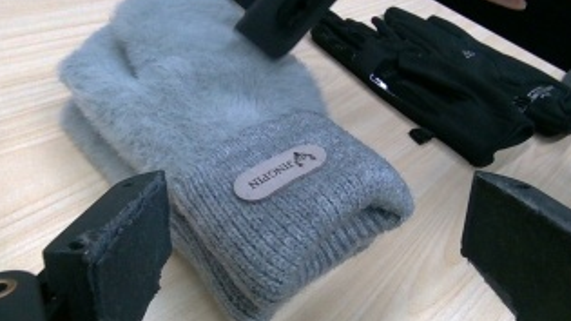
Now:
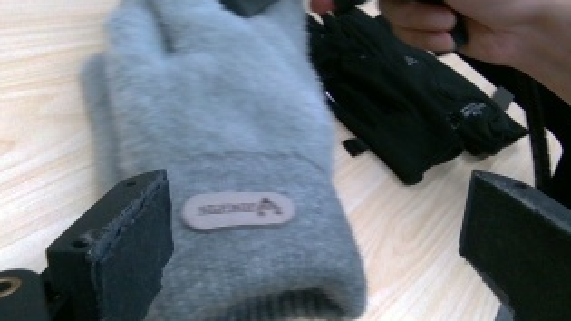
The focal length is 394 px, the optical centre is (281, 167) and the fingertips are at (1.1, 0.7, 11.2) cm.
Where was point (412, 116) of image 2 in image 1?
[475, 104]
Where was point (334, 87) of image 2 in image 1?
[394, 85]
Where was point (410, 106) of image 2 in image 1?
[472, 94]
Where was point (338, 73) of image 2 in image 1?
[396, 71]
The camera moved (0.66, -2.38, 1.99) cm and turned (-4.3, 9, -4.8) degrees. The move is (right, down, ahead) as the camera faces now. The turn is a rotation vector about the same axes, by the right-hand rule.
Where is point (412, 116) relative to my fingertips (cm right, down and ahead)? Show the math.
Match in image 1: (475, 104)
Lens distortion: small
Without the rotation = (475, 104) rotated by (4.3, -9, 4.8) degrees = (410, 91)
Disparity in y = 91 - 116 = -25 px
Pixels from centre = 91 - 167 = -76 px
Depth = (focal length * move down - pixels from centre * move ahead) / disparity = (394 * (-2.38) - (-76) * 1.99) / (-25) = (-937.72 - (-151.24)) / (-25) = -786.48 / (-25) = 31.5 cm
Right of the camera = (x - centre x) * depth / focal length = (412 - 281) * 31.5 / 394 = 10.5 cm
Down from the camera = (y - centre y) * depth / focal length = (116 - 167) * 31.5 / 394 = -4.1 cm
Offset = (right, down, depth) - fingertips = (10.5, -4.1, 31.5) - (1.1, 0.7, 11.2) = (9.4, -4.8, 20.3) cm
Between the fingers? no
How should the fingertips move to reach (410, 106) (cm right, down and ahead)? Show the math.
Match in image 1: (472, 94)
Lens distortion: small
Without the rotation = (472, 94) rotated by (4.3, -9, 4.8) degrees = (409, 82)
Disparity in y = 82 - 106 = -24 px
Pixels from centre = 82 - 167 = -85 px
Depth = (focal length * move down - pixels from centre * move ahead) / disparity = (394 * (-2.38) - (-85) * 1.99) / (-24) = (-937.72 - (-169.15)) / (-24) = -768.57 / (-24) = 32.0 cm
Right of the camera = (x - centre x) * depth / focal length = (410 - 281) * 32.0 / 394 = 10.5 cm
Down from the camera = (y - centre y) * depth / focal length = (106 - 167) * 32.0 / 394 = -5.0 cm
Offset = (right, down, depth) - fingertips = (10.5, -5.0, 32.0) - (1.1, 0.7, 11.2) = (9.4, -5.7, 20.8) cm
Between the fingers? no
